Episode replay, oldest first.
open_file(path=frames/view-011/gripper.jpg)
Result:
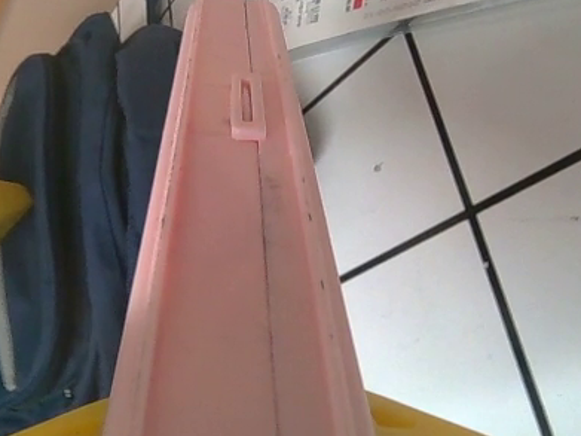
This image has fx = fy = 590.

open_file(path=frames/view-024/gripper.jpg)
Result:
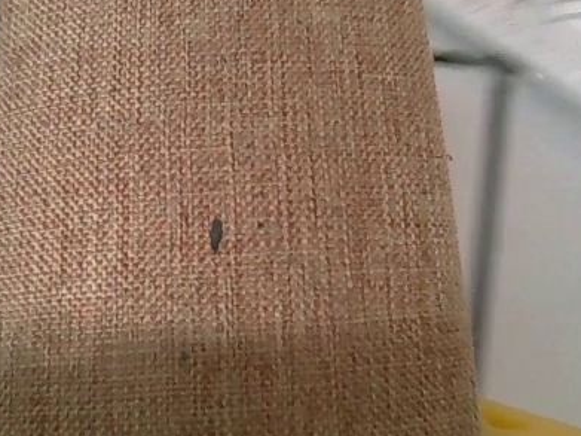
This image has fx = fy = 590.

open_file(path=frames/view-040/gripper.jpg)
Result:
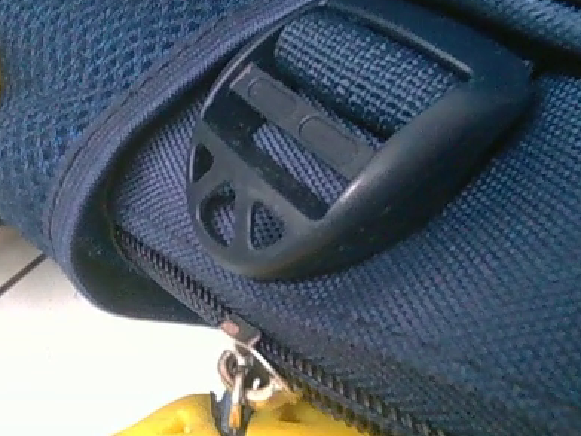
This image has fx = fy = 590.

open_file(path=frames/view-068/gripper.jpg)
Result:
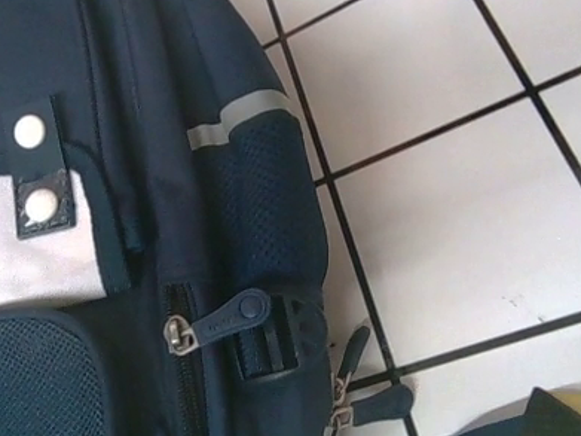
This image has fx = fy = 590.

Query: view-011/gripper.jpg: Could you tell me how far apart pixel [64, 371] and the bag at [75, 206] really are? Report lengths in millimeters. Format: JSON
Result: {"estimate_mm": 95}
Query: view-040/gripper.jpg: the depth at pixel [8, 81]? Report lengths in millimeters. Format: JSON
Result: {"estimate_mm": 103}
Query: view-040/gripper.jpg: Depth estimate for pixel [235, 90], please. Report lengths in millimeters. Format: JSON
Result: {"estimate_mm": 79}
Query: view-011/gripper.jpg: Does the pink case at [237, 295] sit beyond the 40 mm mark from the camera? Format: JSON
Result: {"estimate": true}
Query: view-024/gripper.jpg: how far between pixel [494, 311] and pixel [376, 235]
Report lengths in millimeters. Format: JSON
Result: {"estimate_mm": 94}
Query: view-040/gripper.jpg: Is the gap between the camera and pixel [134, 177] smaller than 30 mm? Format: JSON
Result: {"estimate": false}
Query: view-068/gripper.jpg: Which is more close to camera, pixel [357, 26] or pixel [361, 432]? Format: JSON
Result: {"estimate": "pixel [361, 432]"}
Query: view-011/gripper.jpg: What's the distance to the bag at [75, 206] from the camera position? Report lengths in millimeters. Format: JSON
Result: {"estimate_mm": 334}
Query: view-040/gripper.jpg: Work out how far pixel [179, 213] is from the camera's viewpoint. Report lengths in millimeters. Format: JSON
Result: {"estimate_mm": 80}
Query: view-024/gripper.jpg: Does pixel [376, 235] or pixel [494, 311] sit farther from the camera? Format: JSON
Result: {"estimate": "pixel [494, 311]"}
